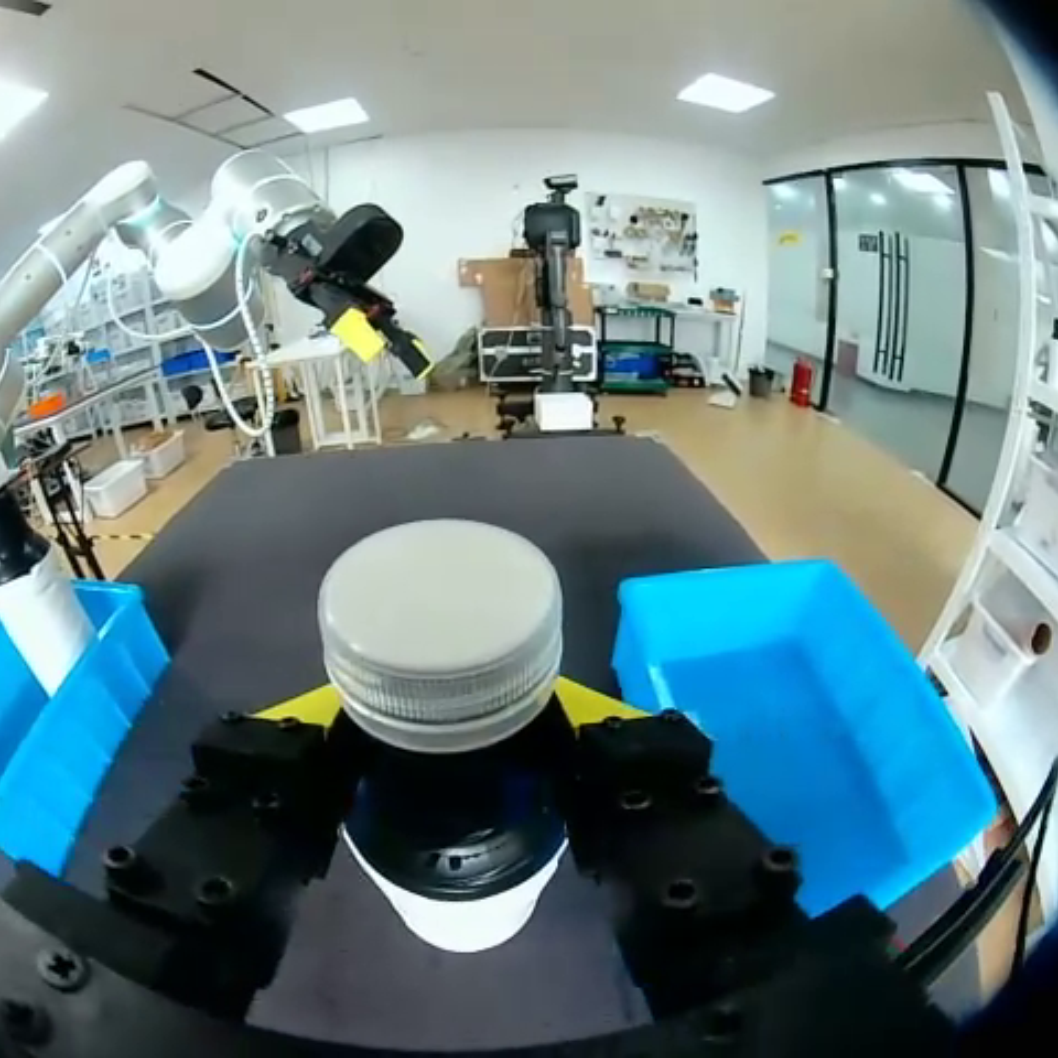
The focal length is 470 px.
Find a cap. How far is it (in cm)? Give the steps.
Position in the image: (437, 611)
Edge pixels: (322, 637), (560, 637)
Span in pixels = 560 − 322 = 238 px
Physical span ≈ 4.0 cm
Distance = focal length × physical span / span in pixels = 470 × 4.0 / 238 = 7.9 cm
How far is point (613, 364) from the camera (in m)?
3.694
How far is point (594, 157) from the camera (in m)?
3.250
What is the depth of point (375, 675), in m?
0.069
